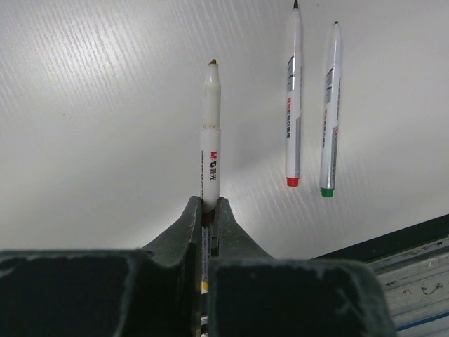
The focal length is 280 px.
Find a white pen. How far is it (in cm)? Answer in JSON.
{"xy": [334, 60], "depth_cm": 20.1}
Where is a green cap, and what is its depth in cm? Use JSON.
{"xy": [326, 192], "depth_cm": 21.7}
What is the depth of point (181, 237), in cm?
9.5
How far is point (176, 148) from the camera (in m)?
0.213
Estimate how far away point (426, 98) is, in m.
0.212
